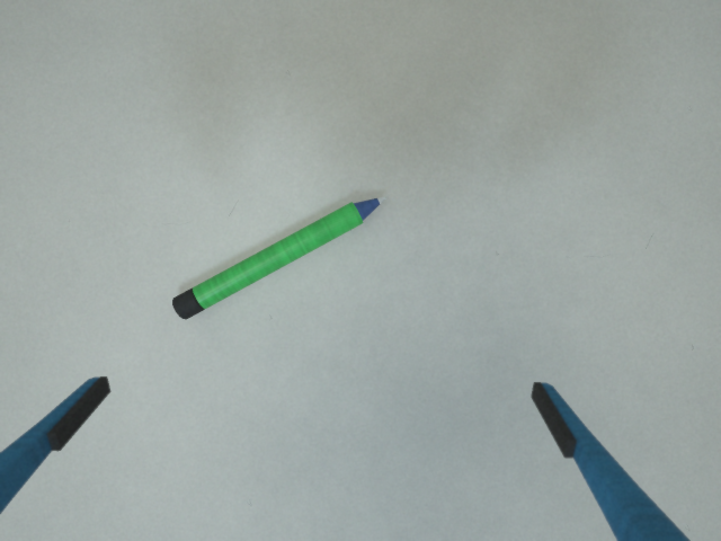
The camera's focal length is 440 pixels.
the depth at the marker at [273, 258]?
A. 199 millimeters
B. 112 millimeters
A
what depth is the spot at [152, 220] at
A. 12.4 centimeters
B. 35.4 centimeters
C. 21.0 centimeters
C
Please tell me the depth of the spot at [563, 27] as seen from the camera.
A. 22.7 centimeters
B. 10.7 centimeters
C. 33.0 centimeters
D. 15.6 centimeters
A
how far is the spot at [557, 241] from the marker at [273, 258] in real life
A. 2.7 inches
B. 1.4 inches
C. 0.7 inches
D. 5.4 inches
D
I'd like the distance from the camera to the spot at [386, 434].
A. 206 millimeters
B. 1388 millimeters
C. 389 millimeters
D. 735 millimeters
A
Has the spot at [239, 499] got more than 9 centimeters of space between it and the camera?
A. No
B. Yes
B
